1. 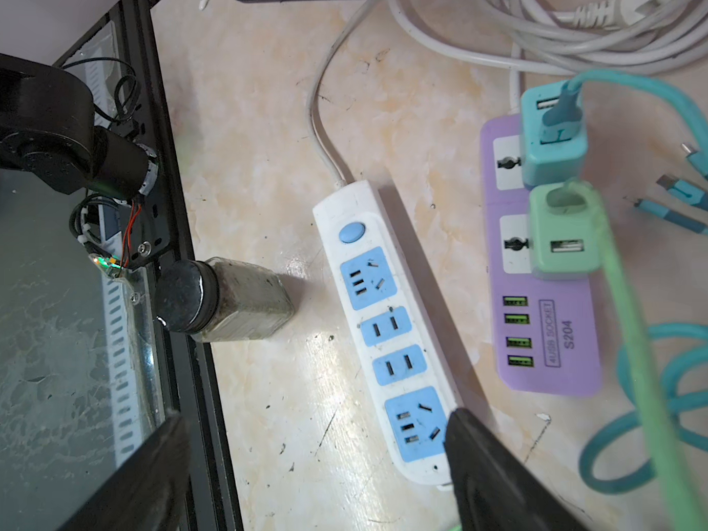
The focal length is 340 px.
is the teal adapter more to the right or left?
right

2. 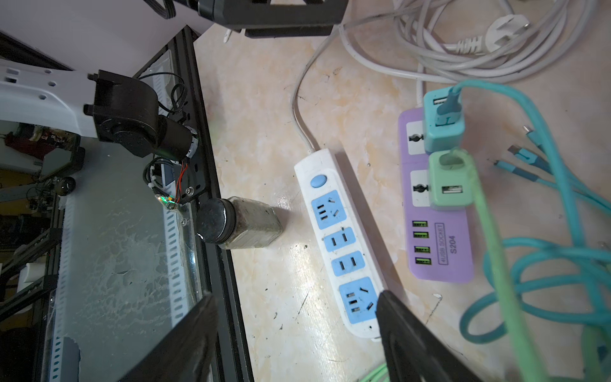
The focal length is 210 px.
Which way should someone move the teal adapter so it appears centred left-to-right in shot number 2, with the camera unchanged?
left

